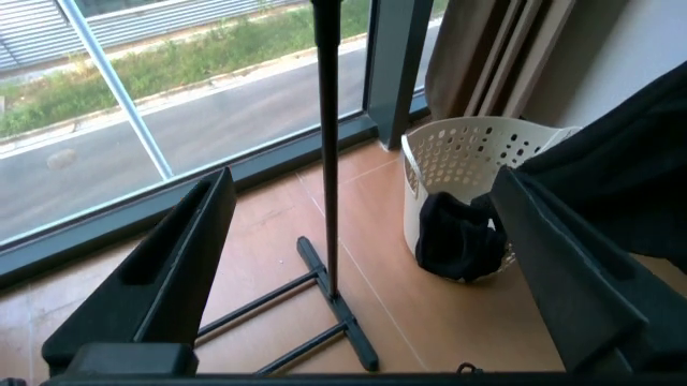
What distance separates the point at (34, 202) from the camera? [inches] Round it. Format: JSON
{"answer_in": 42}
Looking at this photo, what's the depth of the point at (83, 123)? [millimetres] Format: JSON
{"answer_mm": 1043}
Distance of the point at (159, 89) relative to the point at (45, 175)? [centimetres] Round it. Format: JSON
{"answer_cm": 42}
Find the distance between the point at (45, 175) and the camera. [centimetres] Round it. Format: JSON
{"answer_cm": 104}
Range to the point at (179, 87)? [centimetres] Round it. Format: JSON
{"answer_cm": 114}
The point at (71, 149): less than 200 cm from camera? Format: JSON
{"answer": true}
